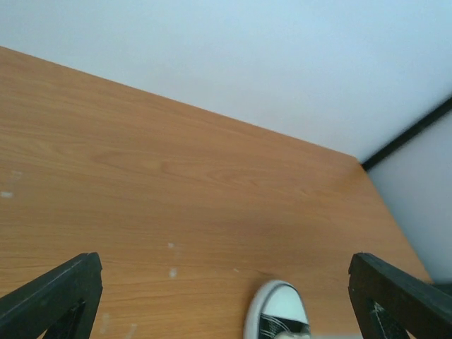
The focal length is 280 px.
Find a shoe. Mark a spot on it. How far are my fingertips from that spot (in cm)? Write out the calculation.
Where the fingertips would meet: pixel (225, 270), depth ≈ 9.5 cm
Shoe: pixel (277, 313), depth ≈ 35.6 cm
Forward = object depth − fingertip depth = 35.6 − 9.5 = 26.1 cm
Right of the fingertips ≈ 6.9 cm
Down from the fingertips ≈ 15.1 cm
Distance = √(forward² + right² + down²) = √(26.1² + 6.9² + 15.1²) = 30.9 cm
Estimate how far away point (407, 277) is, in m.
0.072
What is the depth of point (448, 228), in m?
0.735
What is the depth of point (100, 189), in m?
0.386
